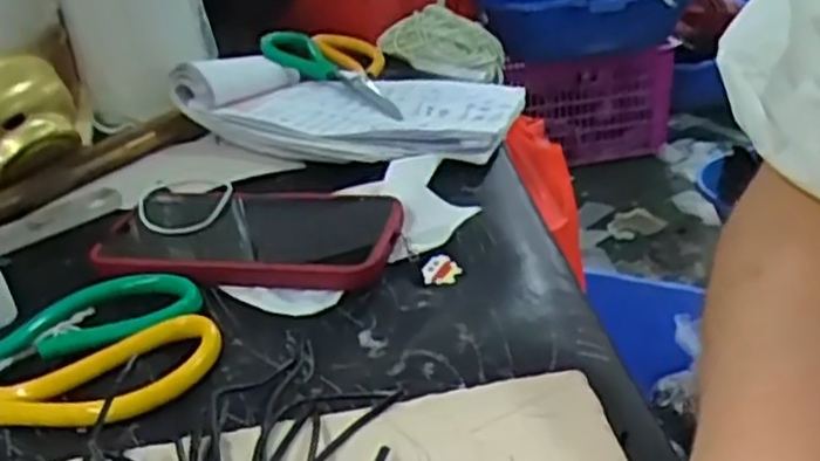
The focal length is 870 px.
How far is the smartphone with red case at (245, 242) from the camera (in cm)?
48.8
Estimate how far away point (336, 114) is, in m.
0.59
